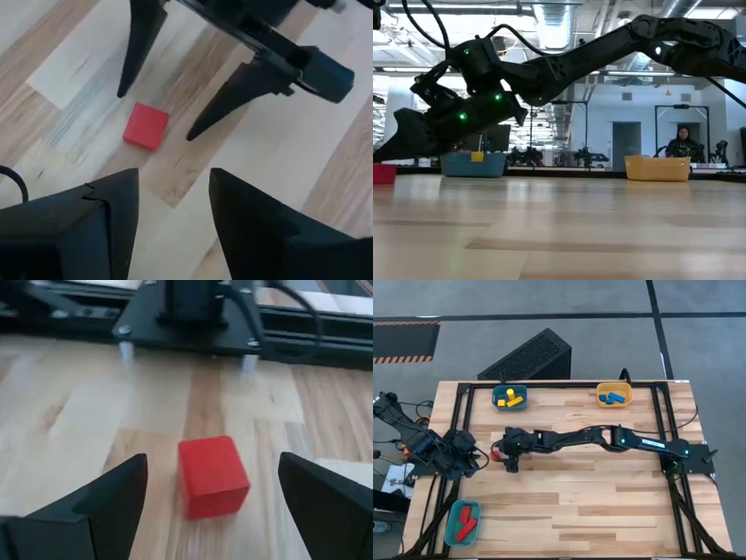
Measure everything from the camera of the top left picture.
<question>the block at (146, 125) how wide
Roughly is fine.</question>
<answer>I'd estimate 3 centimeters.</answer>
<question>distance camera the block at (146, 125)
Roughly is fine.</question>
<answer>About 22 centimeters from the camera.</answer>
